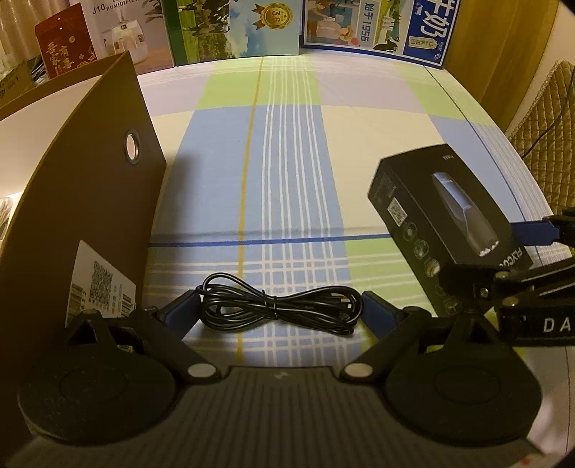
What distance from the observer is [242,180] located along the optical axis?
0.22 meters

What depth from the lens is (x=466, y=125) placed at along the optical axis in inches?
11.19

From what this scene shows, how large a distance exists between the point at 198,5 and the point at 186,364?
0.42 meters

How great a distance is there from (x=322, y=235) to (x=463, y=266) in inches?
3.99

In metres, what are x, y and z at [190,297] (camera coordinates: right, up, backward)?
(-0.047, -0.035, -0.129)

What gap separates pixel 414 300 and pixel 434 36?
46.5cm

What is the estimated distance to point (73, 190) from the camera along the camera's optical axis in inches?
3.71

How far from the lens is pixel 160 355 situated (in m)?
0.07

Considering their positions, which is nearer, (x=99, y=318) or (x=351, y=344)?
(x=99, y=318)

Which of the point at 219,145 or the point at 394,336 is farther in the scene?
the point at 219,145

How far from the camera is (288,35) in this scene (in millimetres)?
336

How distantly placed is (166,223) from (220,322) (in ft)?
0.31

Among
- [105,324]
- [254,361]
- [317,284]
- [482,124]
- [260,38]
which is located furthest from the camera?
[260,38]

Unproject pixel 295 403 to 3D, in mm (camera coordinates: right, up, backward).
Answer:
(3, -38, -49)

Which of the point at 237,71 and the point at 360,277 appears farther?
the point at 237,71

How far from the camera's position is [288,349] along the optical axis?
15.1 centimetres

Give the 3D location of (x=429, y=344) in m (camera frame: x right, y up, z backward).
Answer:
(0.053, -0.042, -0.079)

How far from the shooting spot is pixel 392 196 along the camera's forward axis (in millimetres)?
179

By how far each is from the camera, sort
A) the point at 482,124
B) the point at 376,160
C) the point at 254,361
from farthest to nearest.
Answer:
the point at 482,124, the point at 376,160, the point at 254,361

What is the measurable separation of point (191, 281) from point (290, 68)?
0.32 m

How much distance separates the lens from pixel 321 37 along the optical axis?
1.204ft

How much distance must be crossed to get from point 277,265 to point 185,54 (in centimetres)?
36.8

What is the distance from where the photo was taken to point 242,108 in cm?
27.9
